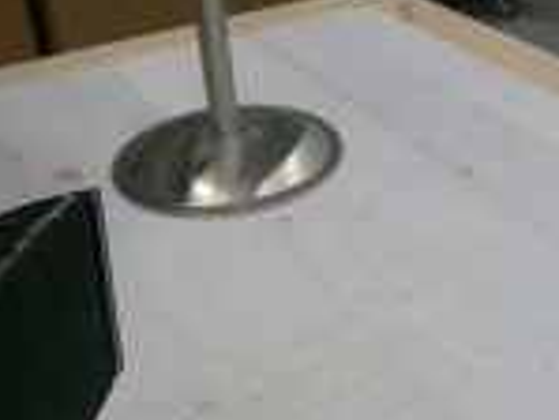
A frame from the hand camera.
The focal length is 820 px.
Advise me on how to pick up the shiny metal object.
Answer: Grip it firmly by its upright pole and lift it straight up, keeping the round base level.
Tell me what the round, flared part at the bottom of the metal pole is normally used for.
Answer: It normally serves as a base that keeps the pole upright and steady.
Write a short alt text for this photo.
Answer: A shiny metal pole with a round base stands on a scuffed white tabletop, with a dark object at the left edge.
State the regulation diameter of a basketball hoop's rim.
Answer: A regulation basketball rim is 18 inches, or about 46 centimetres, across on the inside.
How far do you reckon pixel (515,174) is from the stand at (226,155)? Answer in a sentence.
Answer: I'd say 18.1 cm.
